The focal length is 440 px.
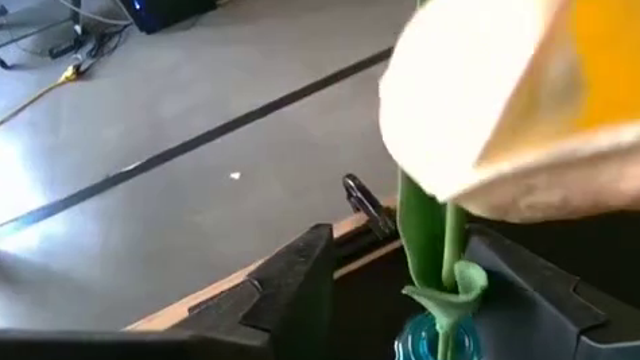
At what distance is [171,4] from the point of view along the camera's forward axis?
100.27 inches

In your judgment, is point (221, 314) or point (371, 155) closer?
point (221, 314)

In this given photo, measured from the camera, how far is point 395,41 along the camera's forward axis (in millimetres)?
1947

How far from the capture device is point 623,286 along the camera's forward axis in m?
0.311

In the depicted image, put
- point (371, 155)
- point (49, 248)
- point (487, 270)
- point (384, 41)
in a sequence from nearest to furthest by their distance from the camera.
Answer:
point (487, 270) < point (371, 155) < point (49, 248) < point (384, 41)

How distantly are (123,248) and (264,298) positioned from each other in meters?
1.762

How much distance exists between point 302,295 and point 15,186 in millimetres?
2414

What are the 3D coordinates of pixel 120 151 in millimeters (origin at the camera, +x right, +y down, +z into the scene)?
(-878, -127, 2024)

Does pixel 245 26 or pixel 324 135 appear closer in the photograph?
pixel 324 135

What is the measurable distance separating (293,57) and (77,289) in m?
1.297

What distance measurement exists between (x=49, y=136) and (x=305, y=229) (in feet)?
4.993

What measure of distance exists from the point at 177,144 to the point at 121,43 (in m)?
1.086

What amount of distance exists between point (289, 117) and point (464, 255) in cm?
176.9

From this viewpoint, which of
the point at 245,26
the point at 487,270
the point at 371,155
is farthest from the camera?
the point at 245,26

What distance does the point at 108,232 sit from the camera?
1.742 metres

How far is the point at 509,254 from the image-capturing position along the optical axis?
0.083 meters

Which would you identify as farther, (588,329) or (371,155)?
(371,155)

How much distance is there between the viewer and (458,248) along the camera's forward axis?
0.333ft

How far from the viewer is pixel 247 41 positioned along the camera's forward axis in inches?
90.11

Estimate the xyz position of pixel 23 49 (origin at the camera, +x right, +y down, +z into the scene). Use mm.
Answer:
(-1834, -816, 2869)

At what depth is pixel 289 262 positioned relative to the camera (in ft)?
0.266

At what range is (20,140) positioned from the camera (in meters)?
2.293

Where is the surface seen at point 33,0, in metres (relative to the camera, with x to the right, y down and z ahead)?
(-1.922, -1.209, 3.091)
